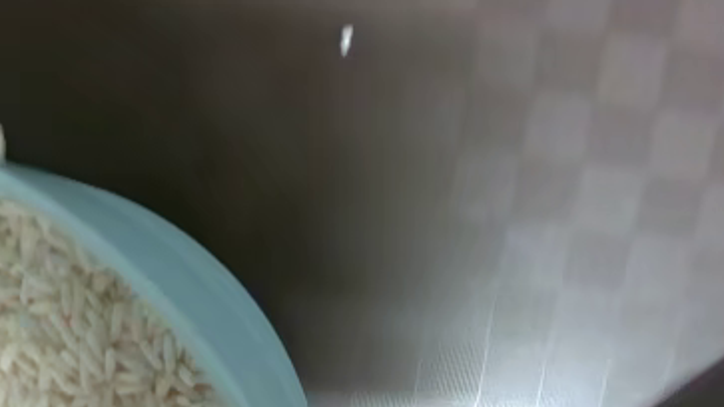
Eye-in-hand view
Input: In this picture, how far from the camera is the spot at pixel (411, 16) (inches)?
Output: ~5.0in.
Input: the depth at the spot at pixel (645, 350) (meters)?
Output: ~0.134m.
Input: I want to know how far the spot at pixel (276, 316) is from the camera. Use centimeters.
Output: ~12.8cm.
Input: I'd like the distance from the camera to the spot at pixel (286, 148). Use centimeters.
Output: ~12.6cm.
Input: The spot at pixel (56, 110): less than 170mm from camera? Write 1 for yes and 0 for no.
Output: 1
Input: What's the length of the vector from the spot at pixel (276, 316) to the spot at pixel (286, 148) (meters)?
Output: ~0.033m.
